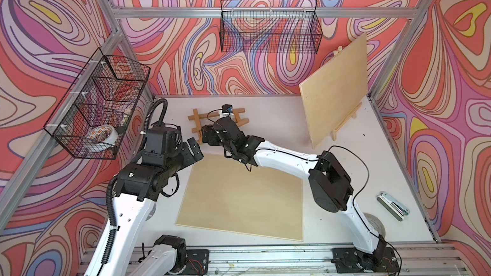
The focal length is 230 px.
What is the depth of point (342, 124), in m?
1.00
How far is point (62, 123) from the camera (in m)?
0.64
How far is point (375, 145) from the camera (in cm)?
103.1
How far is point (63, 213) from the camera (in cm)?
68.9
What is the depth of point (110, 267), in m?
0.38
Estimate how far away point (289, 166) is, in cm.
59.1
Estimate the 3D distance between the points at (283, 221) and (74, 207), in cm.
68.4
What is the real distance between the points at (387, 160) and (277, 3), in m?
0.80
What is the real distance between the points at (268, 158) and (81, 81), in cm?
64.2
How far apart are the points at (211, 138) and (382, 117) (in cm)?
90.4
